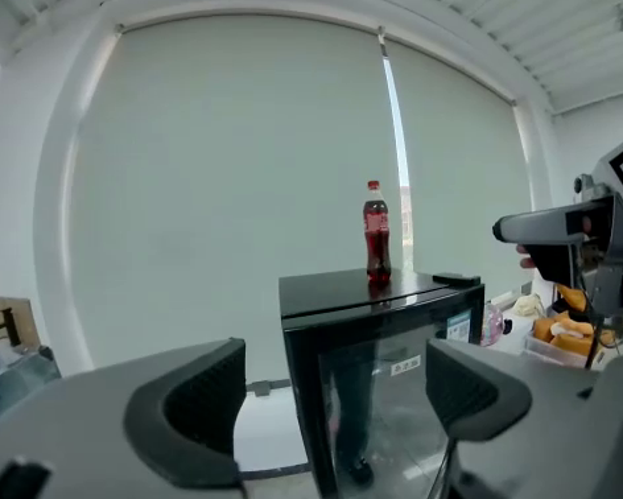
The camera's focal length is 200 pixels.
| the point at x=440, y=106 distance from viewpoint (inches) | 38.1 |
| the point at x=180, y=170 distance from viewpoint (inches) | 29.1 |
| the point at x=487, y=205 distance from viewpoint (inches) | 42.0 |
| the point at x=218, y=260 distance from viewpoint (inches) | 30.9 |
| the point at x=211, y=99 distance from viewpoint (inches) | 29.2 |
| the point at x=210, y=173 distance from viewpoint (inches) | 30.1 |
